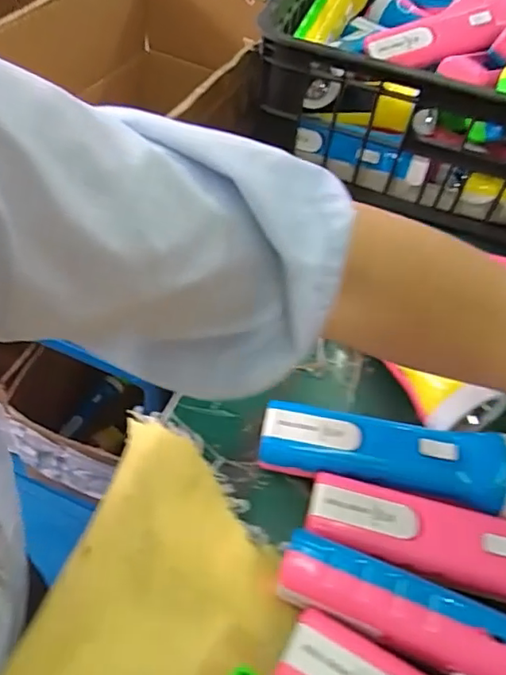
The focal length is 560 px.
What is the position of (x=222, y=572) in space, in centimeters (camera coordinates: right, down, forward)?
(-1.7, 13.4, 32.2)

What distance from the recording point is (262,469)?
365mm

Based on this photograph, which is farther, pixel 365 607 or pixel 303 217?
pixel 365 607

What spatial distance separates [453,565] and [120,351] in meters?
0.213

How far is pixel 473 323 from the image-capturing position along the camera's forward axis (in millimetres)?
279

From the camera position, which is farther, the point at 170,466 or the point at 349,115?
the point at 349,115

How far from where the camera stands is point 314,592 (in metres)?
0.293

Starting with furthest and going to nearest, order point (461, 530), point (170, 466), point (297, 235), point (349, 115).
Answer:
point (349, 115), point (170, 466), point (461, 530), point (297, 235)

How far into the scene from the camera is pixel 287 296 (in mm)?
233

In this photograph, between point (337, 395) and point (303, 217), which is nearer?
point (303, 217)

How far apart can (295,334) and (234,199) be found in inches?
2.58

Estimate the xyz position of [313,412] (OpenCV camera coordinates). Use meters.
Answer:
(0.039, 0.048, 0.359)

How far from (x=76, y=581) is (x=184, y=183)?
0.231 metres

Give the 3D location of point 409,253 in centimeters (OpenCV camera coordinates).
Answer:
(7.6, -4.1, 26.9)

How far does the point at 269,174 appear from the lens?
8.82 inches

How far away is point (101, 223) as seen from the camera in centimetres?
18.6

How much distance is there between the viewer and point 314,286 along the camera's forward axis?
0.228 metres

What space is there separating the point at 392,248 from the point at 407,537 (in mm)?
162

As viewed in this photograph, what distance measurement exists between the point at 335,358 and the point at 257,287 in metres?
0.206

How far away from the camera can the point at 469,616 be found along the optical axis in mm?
282

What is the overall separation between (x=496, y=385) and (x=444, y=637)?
13.1cm

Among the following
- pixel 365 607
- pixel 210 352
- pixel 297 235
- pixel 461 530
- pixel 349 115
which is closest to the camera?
pixel 297 235

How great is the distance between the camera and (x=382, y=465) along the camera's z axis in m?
0.345
